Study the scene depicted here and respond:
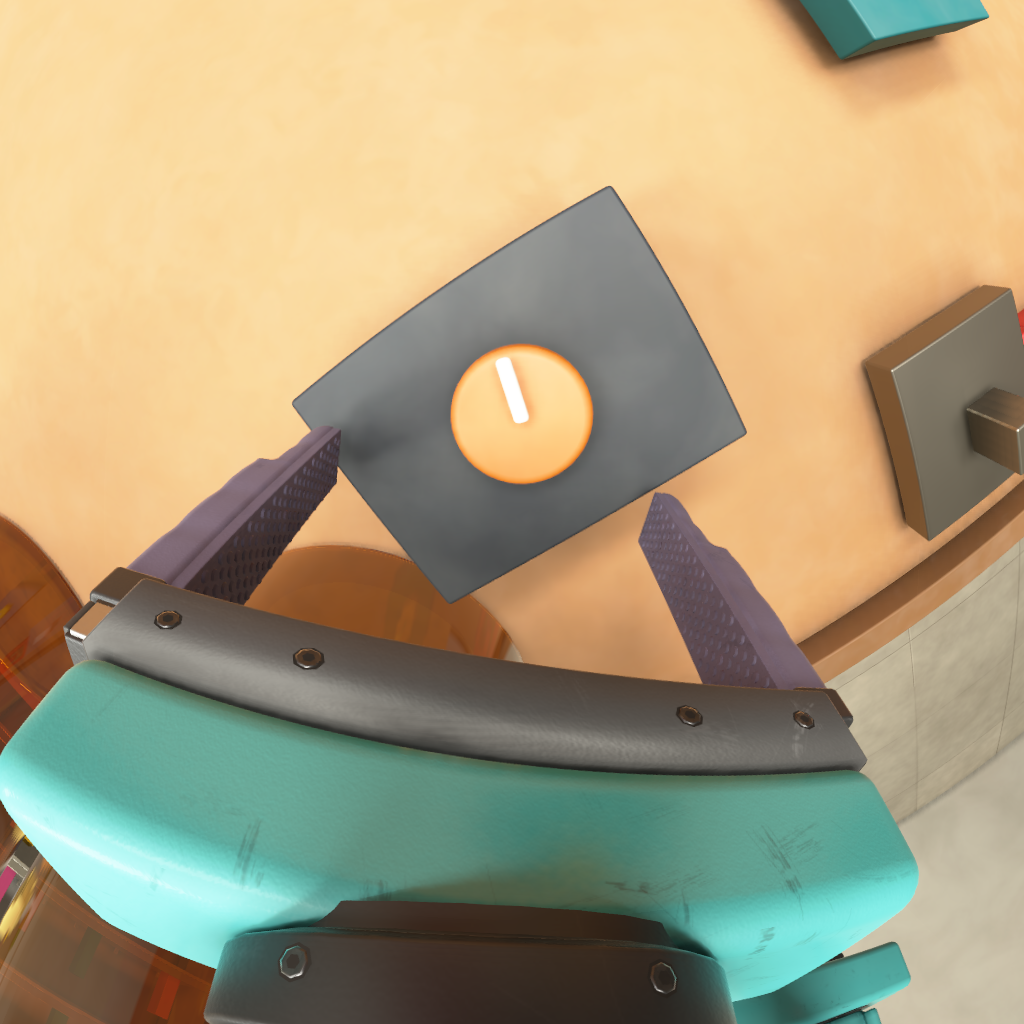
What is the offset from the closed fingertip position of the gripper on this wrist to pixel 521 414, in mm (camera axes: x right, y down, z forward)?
(10, -26, -15)

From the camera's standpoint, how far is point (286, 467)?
0.151 meters

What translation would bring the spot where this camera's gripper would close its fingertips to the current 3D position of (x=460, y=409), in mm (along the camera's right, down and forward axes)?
(-13, -29, -12)

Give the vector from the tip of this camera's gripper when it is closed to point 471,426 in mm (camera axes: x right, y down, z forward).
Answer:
(-9, -23, -9)

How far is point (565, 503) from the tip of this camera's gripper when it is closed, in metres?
0.034

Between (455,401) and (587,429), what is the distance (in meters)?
0.052

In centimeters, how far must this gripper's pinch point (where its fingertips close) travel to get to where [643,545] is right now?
6.6

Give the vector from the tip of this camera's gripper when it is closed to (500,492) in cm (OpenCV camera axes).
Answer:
(0.2, 0.2, 1.4)

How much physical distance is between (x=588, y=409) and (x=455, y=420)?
52mm

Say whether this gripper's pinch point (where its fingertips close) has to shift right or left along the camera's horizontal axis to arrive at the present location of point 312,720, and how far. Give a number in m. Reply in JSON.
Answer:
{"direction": "left", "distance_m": 0.019}

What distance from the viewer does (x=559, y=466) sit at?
0.205 metres

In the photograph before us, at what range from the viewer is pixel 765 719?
2.98 inches

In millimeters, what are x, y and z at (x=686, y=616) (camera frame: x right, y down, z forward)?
(55, 33, 156)

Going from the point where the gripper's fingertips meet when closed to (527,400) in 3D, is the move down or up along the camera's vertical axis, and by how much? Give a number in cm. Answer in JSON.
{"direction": "up", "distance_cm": 3.2}

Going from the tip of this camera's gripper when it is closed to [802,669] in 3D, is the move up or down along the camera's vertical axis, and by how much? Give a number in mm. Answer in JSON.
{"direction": "down", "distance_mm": 49}

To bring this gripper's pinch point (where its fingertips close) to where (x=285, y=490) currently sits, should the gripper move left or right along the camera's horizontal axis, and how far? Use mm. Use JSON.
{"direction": "left", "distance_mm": 60}

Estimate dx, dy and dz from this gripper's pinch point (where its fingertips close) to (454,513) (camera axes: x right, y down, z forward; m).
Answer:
(-0.018, 0.011, 0.018)

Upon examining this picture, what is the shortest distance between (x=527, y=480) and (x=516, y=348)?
0.053 metres

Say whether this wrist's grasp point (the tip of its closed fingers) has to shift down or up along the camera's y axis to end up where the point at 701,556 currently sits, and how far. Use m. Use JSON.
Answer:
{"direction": "down", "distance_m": 0.025}

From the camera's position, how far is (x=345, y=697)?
0.210 ft
